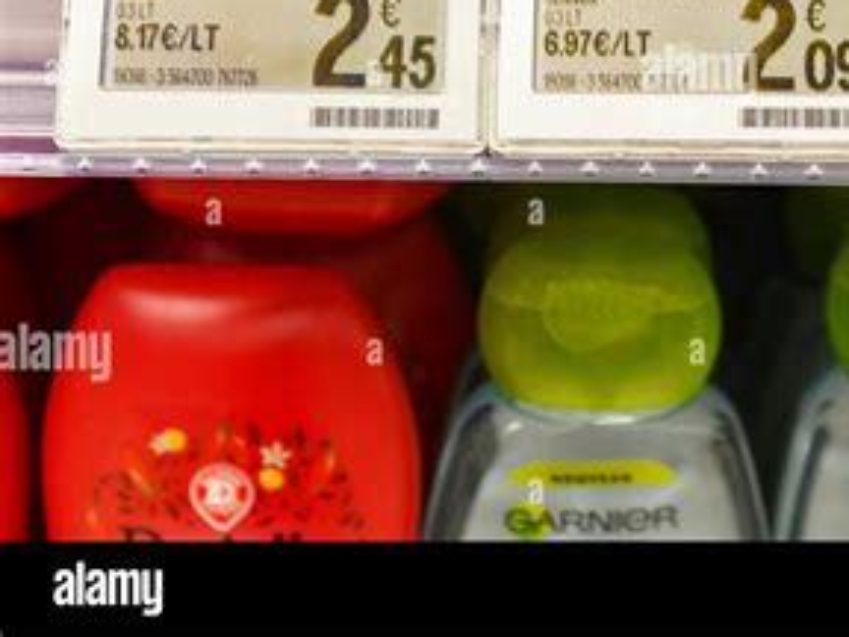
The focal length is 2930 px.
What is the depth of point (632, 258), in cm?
54.7
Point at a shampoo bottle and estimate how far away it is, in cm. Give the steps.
Position in the image: (228, 411)
Opposite edges: (48, 405), (411, 420)
Apparent size = sqrt((411 - 48)^2 + (420 - 405)^2) = 363 px
Actual size: about 6.6 cm
Depth = focal length * actual size / apparent size = 2930 * 6.6 / 363 = 53.3 cm
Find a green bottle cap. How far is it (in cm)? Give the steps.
Position in the image: (599, 322)
Opposite edges: (481, 317), (717, 331)
Apparent size = sqrt((717 - 481)^2 + (331 - 317)^2) = 236 px
Actual size: about 4.4 cm
Depth = focal length * actual size / apparent size = 2930 * 4.4 / 236 = 54.6 cm
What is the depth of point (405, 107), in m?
0.489
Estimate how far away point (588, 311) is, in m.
0.540
